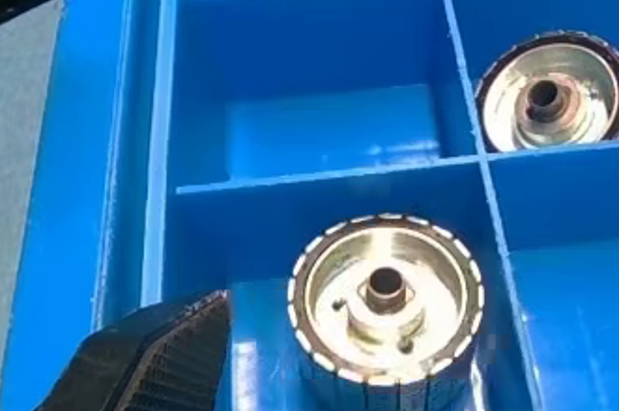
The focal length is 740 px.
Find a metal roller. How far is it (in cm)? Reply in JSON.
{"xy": [388, 290], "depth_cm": 13.7}
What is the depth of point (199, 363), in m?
0.089
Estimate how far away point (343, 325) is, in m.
0.137
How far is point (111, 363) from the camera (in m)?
0.073
